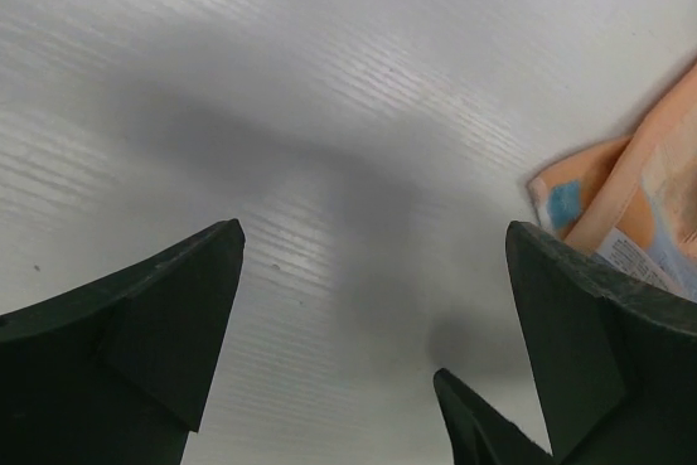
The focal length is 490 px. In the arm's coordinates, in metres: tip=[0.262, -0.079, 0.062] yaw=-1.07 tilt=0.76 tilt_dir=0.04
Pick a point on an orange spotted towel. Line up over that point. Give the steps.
Orange spotted towel: at (682, 203)
Where the gripper would land: (326, 191)
Gap right in the image ≈ 0.209 m
Gap up in the image ≈ -0.029 m
Image right, in the arm's axes = (cos(yaw), sin(yaw)) = (cos(-1.07), sin(-1.07)) = (0.480, -0.877)
Image up, in the arm's axes = (-sin(yaw), cos(yaw)) = (0.877, 0.480)
Move = gap right · image right + gap up · image up = 0.209 · (0.480, -0.877) + (-0.029) · (0.877, 0.480) = (0.075, -0.197) m
New position = tip + move = (0.262, -0.079) + (0.075, -0.197) = (0.337, -0.276) m
Distance to move = √(0.075² + (-0.197)²) = 0.211 m
Lined up before moving (within 0.02 m)? 0.211 ≥ 0.02, so no
